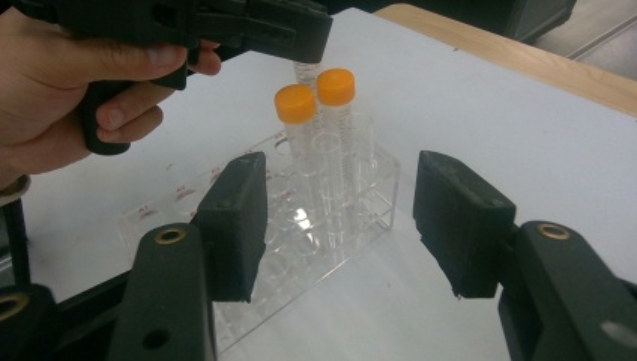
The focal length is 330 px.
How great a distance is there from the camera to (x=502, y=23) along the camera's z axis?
1.27m

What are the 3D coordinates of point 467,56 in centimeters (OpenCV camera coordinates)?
(18.2, -15.1, 39.5)

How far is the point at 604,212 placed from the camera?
0.785ft

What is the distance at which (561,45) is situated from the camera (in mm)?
1630

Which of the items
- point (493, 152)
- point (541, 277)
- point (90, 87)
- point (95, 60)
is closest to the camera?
point (541, 277)

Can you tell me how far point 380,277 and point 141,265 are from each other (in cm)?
18.7

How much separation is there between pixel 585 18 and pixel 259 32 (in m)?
2.35

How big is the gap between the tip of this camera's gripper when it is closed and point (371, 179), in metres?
0.09

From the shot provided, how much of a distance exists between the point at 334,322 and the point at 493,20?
1.45 m

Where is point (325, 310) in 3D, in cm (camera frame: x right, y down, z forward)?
(0.4, 8.5, 21.3)

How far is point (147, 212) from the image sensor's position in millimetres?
193

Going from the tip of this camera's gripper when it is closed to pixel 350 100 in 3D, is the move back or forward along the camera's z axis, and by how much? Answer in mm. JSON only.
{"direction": "forward", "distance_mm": 63}

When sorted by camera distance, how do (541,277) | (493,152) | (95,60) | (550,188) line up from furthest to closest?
1. (493,152)
2. (550,188)
3. (95,60)
4. (541,277)

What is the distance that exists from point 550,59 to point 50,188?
0.58 meters

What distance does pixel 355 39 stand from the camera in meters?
0.45

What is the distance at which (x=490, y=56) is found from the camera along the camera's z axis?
0.43 metres

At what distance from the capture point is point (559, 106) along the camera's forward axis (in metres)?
0.32

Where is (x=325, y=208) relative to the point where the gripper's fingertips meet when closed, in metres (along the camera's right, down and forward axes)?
(-0.005, 0.010, 0.075)

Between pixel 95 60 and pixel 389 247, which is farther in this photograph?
pixel 389 247

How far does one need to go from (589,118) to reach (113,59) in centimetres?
38.1

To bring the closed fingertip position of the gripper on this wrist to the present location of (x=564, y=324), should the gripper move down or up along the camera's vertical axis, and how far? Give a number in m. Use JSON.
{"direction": "down", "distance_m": 0.016}

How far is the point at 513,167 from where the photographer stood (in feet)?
0.91

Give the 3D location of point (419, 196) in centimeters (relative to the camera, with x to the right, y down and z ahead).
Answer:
(3.1, 0.5, 10.0)

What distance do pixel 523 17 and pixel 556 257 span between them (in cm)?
166.6

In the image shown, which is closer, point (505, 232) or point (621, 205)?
point (505, 232)

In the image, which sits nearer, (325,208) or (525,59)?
(325,208)

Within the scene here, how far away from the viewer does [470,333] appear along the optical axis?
19.6 cm
